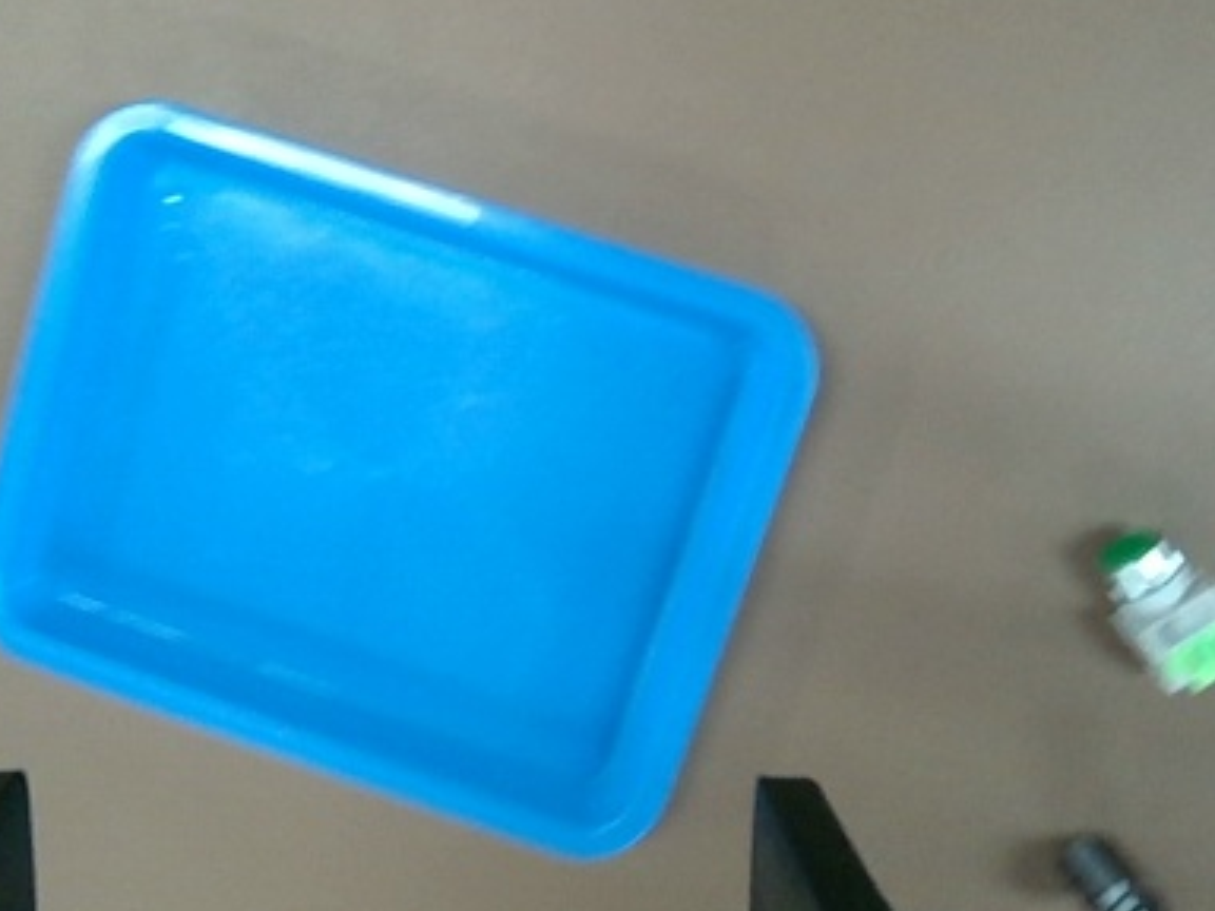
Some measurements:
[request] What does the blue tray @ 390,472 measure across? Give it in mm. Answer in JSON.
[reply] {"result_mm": 331}
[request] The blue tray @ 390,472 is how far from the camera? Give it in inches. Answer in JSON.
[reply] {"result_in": 22.2}
